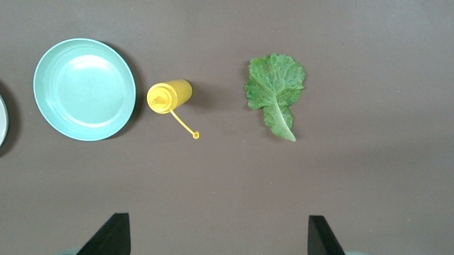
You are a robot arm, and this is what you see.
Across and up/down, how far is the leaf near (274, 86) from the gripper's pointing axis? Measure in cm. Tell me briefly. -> You'd move 7.7 centimeters right and 5.9 centimeters up.
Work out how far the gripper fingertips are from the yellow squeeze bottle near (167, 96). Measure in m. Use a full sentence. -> The gap from the gripper tips to the yellow squeeze bottle near (167, 96) is around 0.321 meters.
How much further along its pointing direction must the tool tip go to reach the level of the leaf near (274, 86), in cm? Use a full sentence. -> Along the tool axis, the leaf near (274, 86) sits beyond the tool tip by 43.0 centimeters.
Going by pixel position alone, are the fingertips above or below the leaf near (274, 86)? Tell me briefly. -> In the 2D image, the fingertips are below the leaf near (274, 86).
